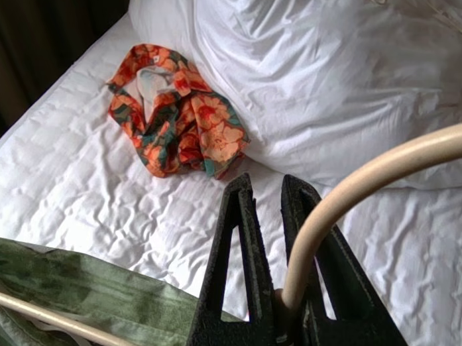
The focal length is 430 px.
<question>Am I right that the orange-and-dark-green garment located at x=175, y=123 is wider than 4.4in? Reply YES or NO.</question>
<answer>YES.</answer>
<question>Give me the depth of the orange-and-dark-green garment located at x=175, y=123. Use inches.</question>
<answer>37.4in.</answer>
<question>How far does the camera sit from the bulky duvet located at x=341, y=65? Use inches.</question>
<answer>33.8in.</answer>
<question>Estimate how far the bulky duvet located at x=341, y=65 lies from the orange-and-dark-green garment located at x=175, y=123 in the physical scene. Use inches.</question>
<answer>14.7in.</answer>
